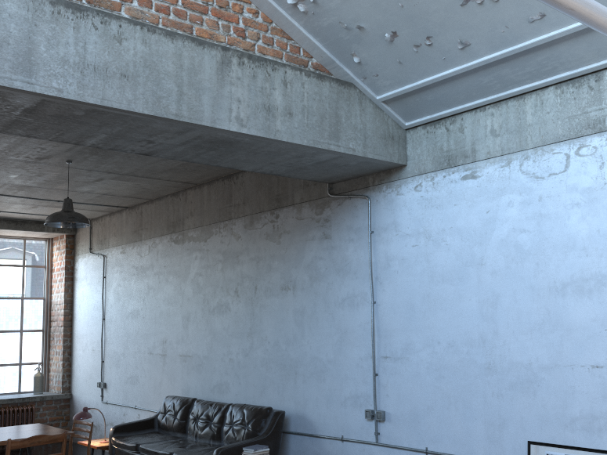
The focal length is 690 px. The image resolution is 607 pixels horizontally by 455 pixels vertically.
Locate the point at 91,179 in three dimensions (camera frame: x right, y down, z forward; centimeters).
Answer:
(-278, -63, 927)

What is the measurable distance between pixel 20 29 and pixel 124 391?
7611 millimetres

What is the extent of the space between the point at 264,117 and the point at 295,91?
43cm

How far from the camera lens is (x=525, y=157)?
5.58m

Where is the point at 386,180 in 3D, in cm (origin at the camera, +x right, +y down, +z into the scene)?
(82, -46, 681)

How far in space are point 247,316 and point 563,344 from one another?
4.26 metres

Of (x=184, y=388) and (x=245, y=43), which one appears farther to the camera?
(x=184, y=388)

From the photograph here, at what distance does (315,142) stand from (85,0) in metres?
2.08

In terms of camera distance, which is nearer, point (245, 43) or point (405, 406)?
point (245, 43)

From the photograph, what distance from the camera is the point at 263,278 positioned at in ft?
27.3

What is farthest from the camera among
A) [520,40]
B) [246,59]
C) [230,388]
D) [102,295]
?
[102,295]

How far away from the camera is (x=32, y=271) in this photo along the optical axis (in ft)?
43.7

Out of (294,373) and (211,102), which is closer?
(211,102)

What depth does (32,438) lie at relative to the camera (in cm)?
644

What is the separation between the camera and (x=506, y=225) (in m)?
5.68

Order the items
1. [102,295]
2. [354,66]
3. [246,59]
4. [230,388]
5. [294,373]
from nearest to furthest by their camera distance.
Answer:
[246,59] → [354,66] → [294,373] → [230,388] → [102,295]

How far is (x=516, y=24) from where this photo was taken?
504cm

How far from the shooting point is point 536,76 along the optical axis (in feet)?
17.8

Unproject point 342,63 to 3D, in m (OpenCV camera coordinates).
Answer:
(0.35, -1.45, 6.12)

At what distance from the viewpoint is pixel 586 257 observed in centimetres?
510

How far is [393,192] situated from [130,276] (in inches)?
228

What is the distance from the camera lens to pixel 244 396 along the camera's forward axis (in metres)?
8.43

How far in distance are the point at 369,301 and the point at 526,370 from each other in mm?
1873
